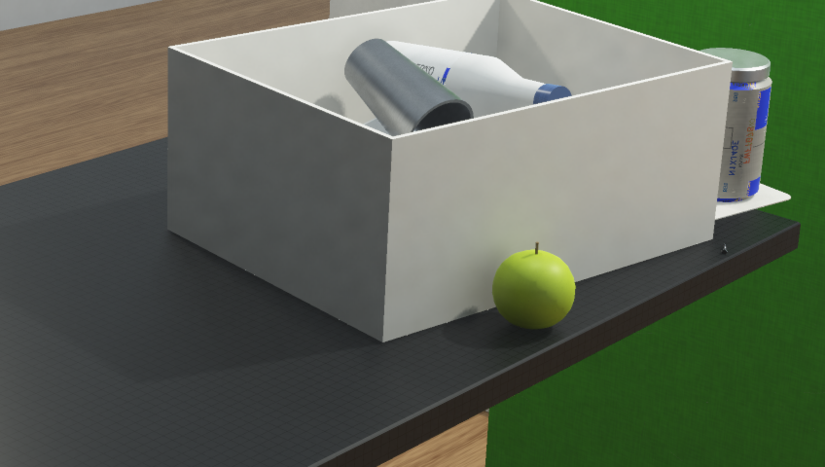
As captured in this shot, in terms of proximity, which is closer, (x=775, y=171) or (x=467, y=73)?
(x=467, y=73)

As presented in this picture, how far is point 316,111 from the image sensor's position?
1.543 metres

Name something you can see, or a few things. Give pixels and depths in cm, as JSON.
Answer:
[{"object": "cup", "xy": [401, 90], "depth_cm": 162.5}]

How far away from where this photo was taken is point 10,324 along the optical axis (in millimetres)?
1540

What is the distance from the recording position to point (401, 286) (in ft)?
5.034

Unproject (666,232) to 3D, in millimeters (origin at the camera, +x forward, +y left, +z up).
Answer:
(1741, -228, 1)

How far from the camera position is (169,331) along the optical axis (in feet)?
5.062

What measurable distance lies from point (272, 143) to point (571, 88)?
15.70 inches

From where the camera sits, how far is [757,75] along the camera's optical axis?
6.047ft

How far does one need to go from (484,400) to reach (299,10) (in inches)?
167.93

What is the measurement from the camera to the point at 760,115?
1.860 m

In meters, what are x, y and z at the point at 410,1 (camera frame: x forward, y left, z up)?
(3.142, 0.004, 0.376)

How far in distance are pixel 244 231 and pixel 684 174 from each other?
39.7 cm

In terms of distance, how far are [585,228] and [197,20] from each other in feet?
12.995

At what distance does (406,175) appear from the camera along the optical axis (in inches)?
59.07

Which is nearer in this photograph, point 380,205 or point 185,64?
point 380,205

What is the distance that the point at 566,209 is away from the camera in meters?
1.640

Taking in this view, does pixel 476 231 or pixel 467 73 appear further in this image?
pixel 467 73
